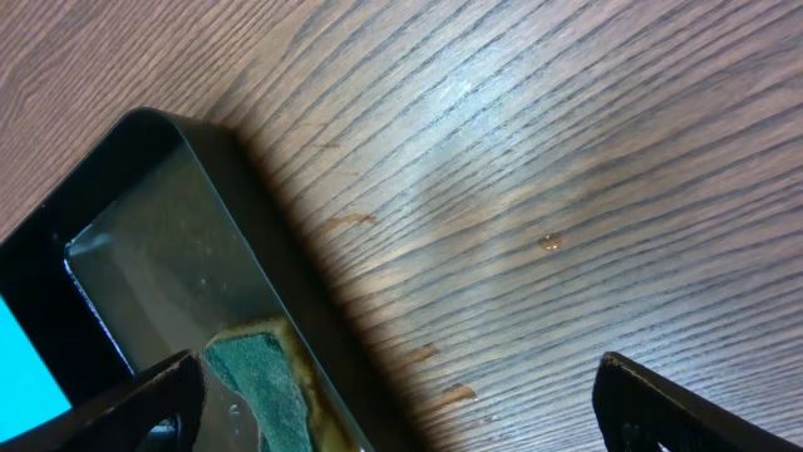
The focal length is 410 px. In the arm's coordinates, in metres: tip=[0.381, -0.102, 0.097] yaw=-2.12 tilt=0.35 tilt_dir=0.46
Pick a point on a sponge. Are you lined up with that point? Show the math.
Sponge: at (255, 355)
Where the gripper would land: (464, 247)
Gap right in the image ≈ -0.104 m
Gap up in the image ≈ -0.062 m
Image right, in the arm's axes = (cos(yaw), sin(yaw)) = (cos(-2.12), sin(-2.12)) = (-0.522, -0.853)
Image up, in the arm's axes = (-sin(yaw), cos(yaw)) = (0.853, -0.522)
Move = gap right × image right + gap up × image up = -0.104 × (-0.522, -0.853) + (-0.062) × (0.853, -0.522) = (0.001, 0.121) m
Target = tip + move = (0.381, -0.102) + (0.001, 0.121) = (0.382, 0.019) m
Length of the move = √(0.001² + 0.121²) = 0.121 m
Lined up (within 0.02 m)? 0.121 ≥ 0.02, so no
